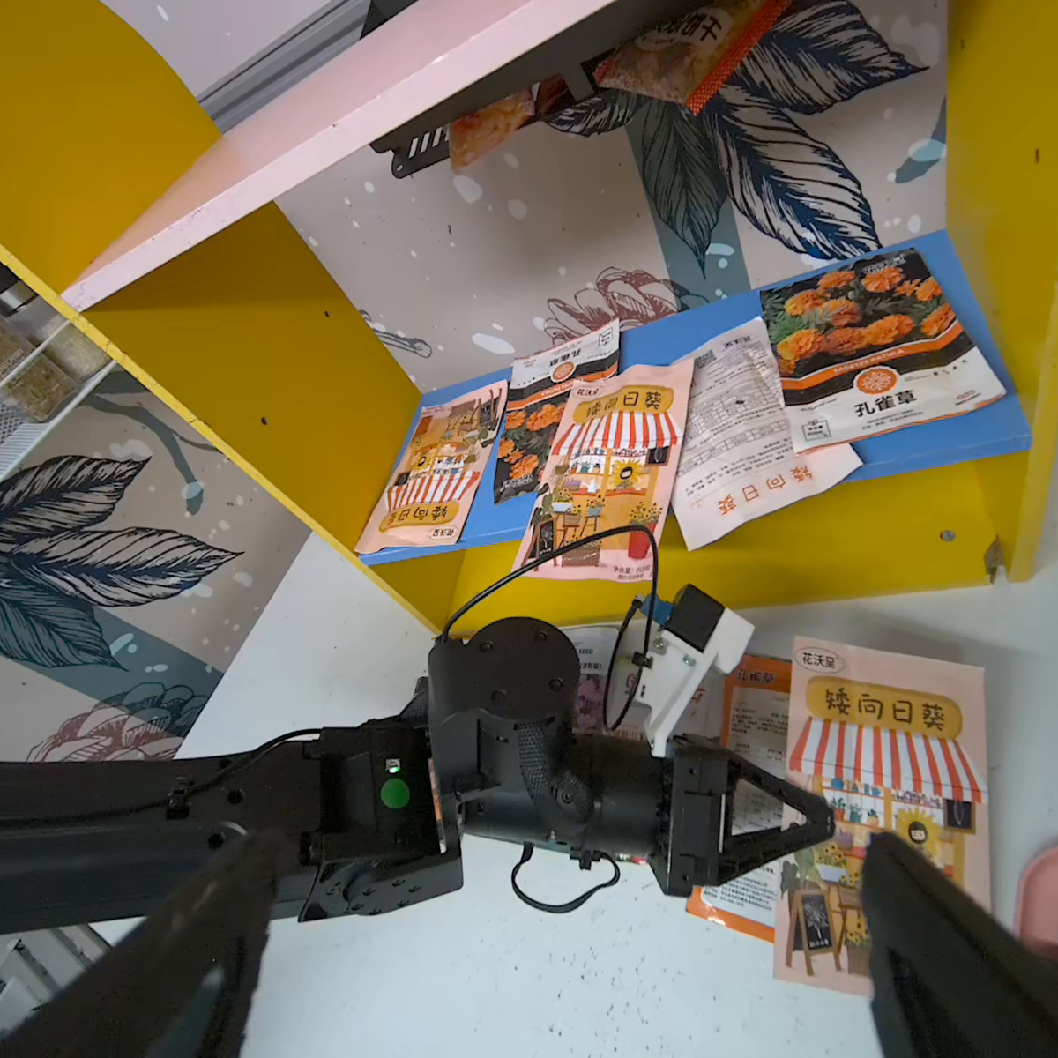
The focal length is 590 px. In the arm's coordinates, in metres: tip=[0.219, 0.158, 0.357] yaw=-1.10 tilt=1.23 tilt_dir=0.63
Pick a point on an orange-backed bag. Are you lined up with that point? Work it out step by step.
Orange-backed bag: pixel (749, 731)
Spot straight below the gripper: (815, 1032)
Error right in the image ≈ -0.001 m
Error up in the image ≈ 0.161 m
Image right, in the arm's axes = (cos(yaw), sin(yaw)) = (cos(-1.10), sin(-1.10)) = (0.454, -0.891)
Image up, in the arm's axes = (-sin(yaw), cos(yaw)) = (0.891, 0.454)
Move = error right × image right + error up × image up = -0.001 × (0.454, -0.891) + 0.161 × (0.891, 0.454) = (0.143, 0.074) m
Goal = tip + move = (0.219, 0.158) + (0.143, 0.074) = (0.362, 0.232) m
Length of the move = √(0.143² + 0.074²) = 0.161 m
Lined up (within 0.02 m)? 0.161 ≥ 0.02, so no
